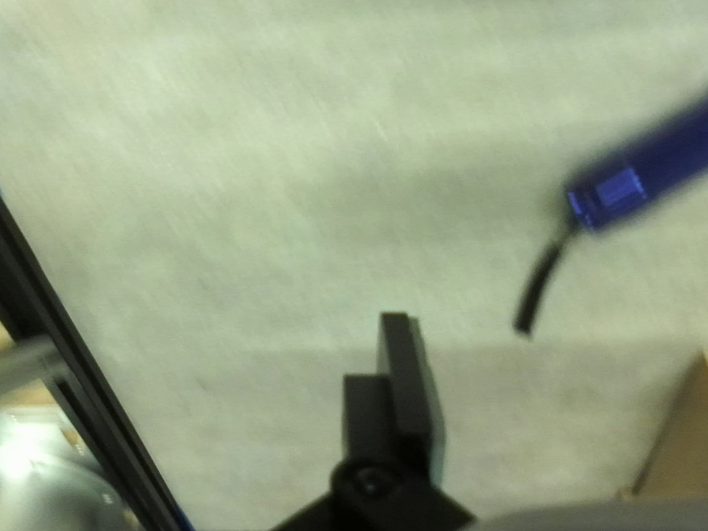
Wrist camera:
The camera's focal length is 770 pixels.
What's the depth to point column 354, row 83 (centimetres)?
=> 26.5 cm
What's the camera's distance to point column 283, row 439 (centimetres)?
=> 45.3 cm
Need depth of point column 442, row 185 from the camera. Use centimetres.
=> 30.0 cm
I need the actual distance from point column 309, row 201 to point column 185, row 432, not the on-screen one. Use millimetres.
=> 208 mm
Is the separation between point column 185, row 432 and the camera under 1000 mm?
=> yes
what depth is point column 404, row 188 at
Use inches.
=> 11.8 in
